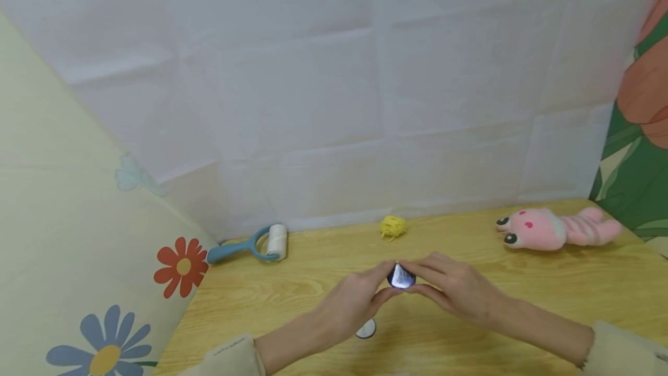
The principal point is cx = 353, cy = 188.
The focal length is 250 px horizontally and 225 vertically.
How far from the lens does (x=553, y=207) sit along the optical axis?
65.6 cm

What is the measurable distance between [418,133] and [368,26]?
238 mm

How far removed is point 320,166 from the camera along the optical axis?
58.2cm

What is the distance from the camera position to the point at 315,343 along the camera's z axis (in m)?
0.294

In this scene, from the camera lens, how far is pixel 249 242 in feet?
2.162

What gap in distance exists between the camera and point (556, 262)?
0.526 metres

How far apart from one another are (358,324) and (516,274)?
38.3 cm

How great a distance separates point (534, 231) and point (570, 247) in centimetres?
9.7

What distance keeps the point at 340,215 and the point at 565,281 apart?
1.635 ft

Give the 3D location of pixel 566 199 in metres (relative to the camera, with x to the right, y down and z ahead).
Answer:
(0.547, 0.031, 0.653)

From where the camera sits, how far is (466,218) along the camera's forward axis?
0.671 meters

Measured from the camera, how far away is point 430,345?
1.448 ft

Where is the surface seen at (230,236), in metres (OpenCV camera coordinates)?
(-0.349, 0.151, 0.721)

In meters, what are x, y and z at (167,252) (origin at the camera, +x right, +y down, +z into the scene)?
(-0.397, 0.149, 0.542)

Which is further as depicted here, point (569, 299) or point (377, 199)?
point (377, 199)

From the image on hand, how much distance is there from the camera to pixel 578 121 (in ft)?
1.797

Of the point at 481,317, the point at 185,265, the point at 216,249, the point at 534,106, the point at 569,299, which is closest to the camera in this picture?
the point at 481,317

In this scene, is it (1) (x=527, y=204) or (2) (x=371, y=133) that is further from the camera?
(1) (x=527, y=204)

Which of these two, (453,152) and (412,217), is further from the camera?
(412,217)

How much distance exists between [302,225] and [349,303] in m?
0.409

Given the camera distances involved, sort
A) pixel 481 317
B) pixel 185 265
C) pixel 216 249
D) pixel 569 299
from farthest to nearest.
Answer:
pixel 216 249
pixel 185 265
pixel 569 299
pixel 481 317

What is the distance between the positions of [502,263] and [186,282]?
2.325 ft

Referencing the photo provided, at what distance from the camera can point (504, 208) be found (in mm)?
683
